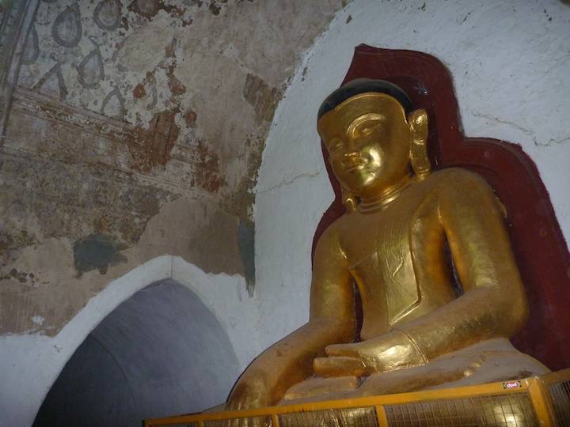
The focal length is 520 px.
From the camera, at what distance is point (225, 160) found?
3.90 meters

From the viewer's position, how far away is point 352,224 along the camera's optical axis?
9.55 ft

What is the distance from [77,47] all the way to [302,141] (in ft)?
5.21

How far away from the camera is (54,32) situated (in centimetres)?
303

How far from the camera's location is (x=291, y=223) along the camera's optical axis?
366cm

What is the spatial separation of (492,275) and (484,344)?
314 millimetres

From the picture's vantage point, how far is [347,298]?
2.85 meters

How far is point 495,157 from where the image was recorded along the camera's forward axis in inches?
104

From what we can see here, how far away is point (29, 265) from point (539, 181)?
2675mm

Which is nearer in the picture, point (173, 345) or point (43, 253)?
point (43, 253)

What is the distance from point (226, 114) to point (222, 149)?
0.87ft

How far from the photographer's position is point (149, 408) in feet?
13.6

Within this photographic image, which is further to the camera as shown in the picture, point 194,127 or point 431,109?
point 194,127

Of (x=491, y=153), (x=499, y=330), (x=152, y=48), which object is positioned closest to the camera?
(x=499, y=330)

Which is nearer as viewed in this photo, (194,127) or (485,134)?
(485,134)

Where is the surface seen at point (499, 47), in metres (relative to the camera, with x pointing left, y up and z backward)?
(-1.16, 0.89, -2.80)

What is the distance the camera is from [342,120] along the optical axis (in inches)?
113

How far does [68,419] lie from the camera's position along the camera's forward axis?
5.21 metres

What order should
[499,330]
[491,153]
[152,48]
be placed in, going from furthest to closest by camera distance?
[152,48] → [491,153] → [499,330]

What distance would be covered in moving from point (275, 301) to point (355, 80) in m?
1.56

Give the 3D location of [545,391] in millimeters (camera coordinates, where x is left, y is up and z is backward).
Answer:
(-713, -488, -1423)

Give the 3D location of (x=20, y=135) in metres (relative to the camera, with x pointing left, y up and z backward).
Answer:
(1.50, 0.44, -2.95)

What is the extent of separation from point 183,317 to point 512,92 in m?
2.54
